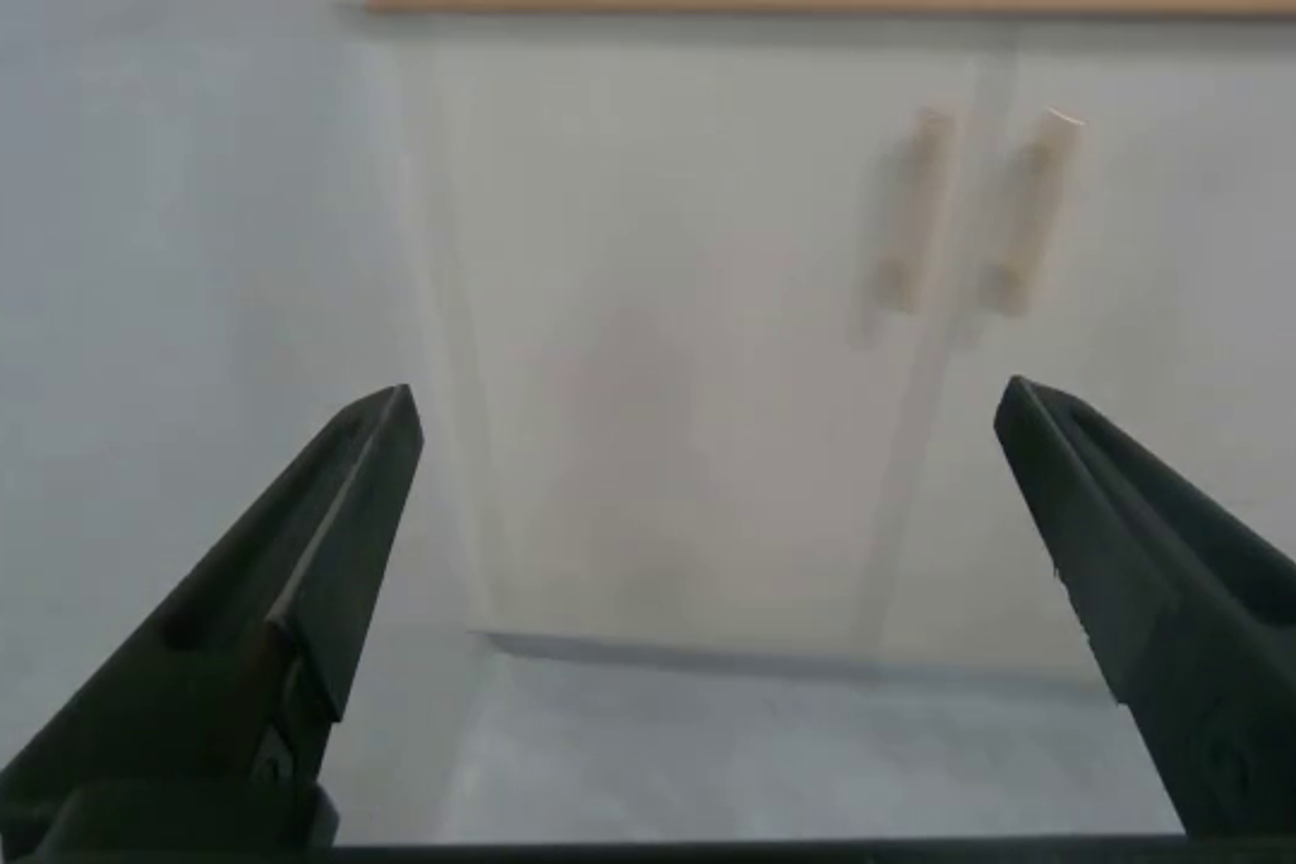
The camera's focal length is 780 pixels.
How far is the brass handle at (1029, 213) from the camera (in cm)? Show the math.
Physical size ≈ 12.9 cm
Edges: (1005, 294), (1059, 114)
Apparent size = √((1059 − 1005)² + (294 − 114)²) = 188 px
Distance = focal length × physical size ÷ apparent size = 780 × 12.9 ÷ 188 = 53.5 cm
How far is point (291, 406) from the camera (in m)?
0.524
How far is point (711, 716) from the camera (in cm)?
96.2
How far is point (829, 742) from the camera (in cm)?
93.7
